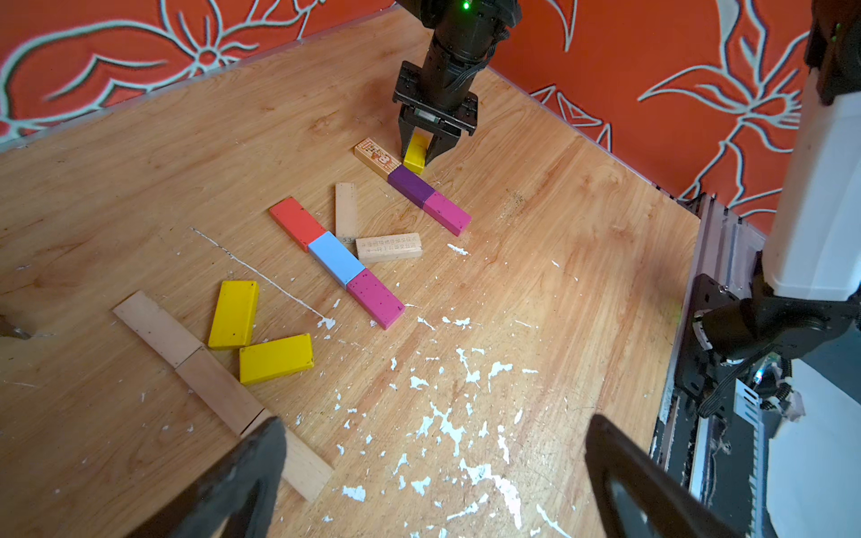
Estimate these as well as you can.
Q1. Estimate the sideways and vertical offset of the printed pale block at (376, 157) from the gripper's line of sight.
A1. Left: 79mm, up: 19mm.

Q2. remaining TCP advance to the printed pale block at (376, 157)?
A2. 362mm.

